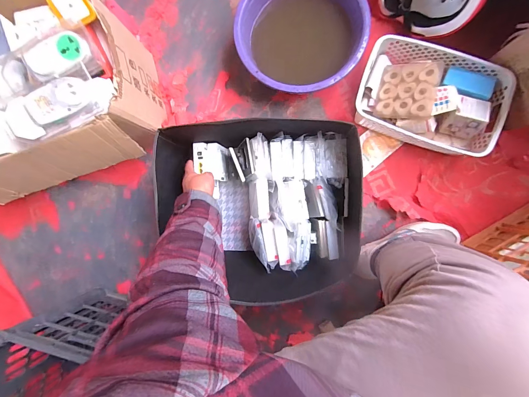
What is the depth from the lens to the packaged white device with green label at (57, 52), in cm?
50.1
